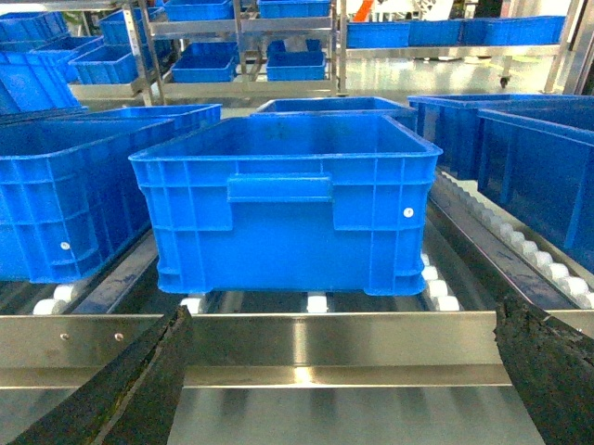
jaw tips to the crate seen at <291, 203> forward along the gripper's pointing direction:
26.6cm
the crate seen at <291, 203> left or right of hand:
left
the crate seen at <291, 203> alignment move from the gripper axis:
2.4cm to the left and 9.8cm down
